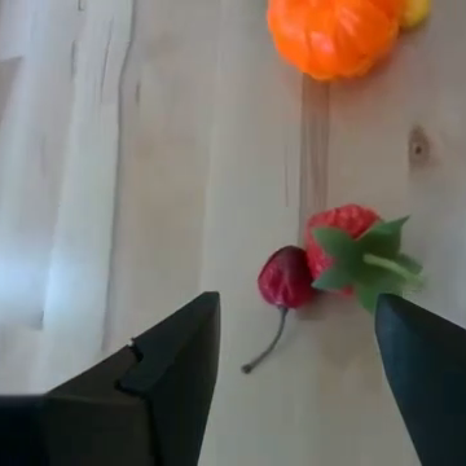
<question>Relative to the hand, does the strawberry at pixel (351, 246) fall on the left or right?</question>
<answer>Hmm, right.</answer>
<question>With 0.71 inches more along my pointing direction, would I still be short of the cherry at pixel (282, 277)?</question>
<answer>Yes</answer>
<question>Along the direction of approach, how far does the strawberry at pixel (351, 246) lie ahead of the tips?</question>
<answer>3.0 centimeters.</answer>
